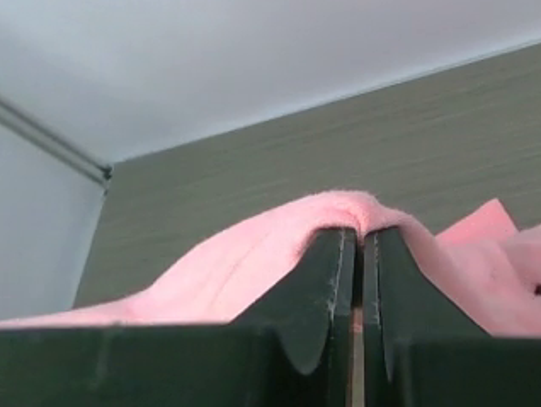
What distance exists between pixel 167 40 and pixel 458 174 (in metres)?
0.410

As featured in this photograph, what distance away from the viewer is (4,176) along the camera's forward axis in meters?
1.037

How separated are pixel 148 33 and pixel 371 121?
12.08 inches

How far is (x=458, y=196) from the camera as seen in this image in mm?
730

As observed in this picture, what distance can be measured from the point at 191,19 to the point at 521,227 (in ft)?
1.533

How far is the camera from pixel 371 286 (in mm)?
100

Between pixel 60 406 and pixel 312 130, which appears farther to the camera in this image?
pixel 312 130

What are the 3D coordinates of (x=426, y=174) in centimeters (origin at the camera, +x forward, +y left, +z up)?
(77.1, -18.4, 3.4)

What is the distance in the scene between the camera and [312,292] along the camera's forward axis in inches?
3.80

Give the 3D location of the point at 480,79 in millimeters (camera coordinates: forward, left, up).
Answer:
(785, -258, 152)

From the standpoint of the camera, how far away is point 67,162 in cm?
112.1

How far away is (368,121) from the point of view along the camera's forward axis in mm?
864

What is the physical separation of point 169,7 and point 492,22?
392 mm

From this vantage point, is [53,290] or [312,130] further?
[53,290]

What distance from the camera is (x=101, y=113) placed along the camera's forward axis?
1046mm

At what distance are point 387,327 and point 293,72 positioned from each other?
0.836 metres

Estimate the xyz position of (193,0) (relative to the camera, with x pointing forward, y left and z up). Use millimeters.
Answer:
(800, 91, 242)

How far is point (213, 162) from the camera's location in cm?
101.5

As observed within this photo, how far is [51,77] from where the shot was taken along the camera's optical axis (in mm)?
980

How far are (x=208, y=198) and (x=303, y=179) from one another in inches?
6.47

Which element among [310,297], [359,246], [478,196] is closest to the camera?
[310,297]

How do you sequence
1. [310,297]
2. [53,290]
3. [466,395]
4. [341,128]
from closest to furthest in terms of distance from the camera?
1. [466,395]
2. [310,297]
3. [341,128]
4. [53,290]
